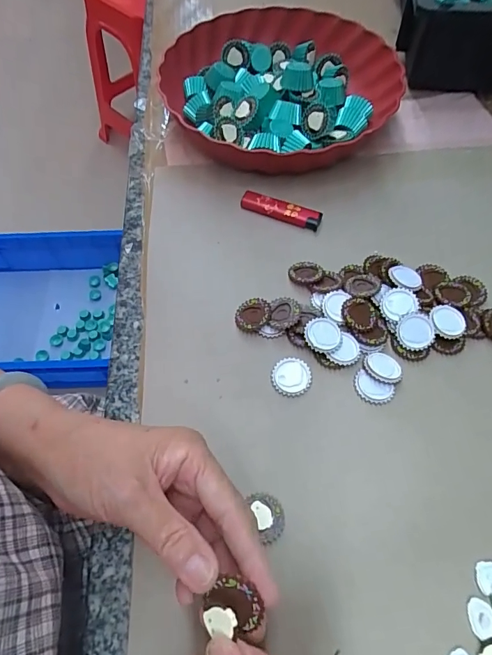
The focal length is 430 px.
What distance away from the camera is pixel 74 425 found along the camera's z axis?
22.9cm

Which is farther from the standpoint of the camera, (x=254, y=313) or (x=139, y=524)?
(x=254, y=313)

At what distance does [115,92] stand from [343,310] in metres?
1.772

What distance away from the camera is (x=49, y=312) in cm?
122.3

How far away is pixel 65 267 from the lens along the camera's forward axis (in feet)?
4.227

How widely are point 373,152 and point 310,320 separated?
0.234 meters

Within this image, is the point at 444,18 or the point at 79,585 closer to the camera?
the point at 79,585

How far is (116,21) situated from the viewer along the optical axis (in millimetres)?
1239

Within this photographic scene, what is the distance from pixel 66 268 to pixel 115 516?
1.223m

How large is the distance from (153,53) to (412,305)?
47.9 cm

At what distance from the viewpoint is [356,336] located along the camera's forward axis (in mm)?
329

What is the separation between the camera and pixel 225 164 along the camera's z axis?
1.396 feet

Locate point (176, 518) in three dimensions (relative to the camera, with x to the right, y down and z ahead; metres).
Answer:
(-0.035, 0.095, 0.212)

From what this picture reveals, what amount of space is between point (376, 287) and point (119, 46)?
4.717 feet

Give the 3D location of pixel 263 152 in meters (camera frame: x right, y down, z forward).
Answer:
(0.016, -0.158, 0.382)

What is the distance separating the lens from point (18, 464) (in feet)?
0.775

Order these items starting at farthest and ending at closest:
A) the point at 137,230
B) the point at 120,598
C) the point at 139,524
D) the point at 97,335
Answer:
the point at 97,335, the point at 137,230, the point at 120,598, the point at 139,524

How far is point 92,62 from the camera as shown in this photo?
1587 millimetres

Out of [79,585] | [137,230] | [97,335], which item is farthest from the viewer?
[97,335]

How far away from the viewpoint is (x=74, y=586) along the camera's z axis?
29.0 centimetres

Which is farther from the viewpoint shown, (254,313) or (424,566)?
(254,313)

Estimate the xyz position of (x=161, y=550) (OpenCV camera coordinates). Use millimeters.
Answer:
(-40, 106, 203)

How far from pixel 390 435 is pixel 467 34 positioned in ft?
1.402
